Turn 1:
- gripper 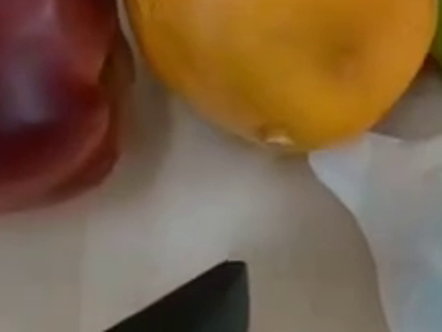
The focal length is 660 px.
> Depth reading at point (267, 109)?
12.0 cm
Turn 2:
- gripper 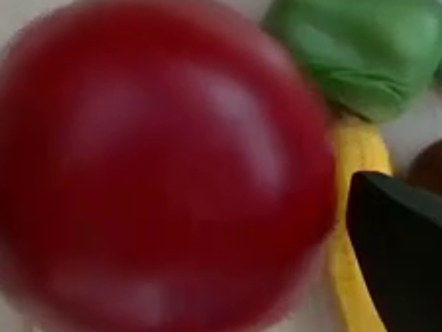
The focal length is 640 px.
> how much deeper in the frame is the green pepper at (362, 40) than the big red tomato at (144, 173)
4.3 cm
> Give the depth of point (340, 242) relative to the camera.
15.5 cm
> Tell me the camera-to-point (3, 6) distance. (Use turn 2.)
14.4 cm
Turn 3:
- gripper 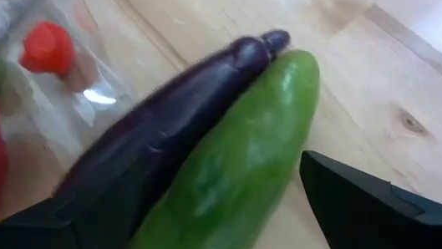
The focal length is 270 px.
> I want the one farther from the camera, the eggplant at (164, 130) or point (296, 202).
point (296, 202)
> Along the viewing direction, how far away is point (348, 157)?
15.4 cm
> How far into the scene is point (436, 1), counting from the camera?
18.0 cm
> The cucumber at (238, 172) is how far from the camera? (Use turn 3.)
11.8 cm
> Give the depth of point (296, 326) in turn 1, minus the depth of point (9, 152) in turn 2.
5.8 cm
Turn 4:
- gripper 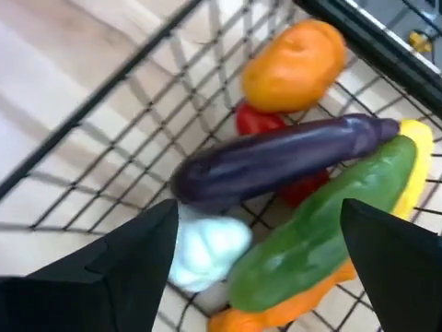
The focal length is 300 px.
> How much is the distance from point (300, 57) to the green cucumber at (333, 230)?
11.7 cm
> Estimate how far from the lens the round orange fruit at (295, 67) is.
20.3 cm
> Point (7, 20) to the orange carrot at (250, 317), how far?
30.6 cm
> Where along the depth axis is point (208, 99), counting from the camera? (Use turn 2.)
9.5 cm
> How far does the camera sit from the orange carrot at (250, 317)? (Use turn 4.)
20.9 cm
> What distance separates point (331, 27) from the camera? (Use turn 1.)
11.1 cm
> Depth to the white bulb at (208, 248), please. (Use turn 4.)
19.5 cm
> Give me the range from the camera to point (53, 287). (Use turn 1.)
16.3 cm
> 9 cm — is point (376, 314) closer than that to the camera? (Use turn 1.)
no
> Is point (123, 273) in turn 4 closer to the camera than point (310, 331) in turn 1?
yes
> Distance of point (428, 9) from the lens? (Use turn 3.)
17.8 cm
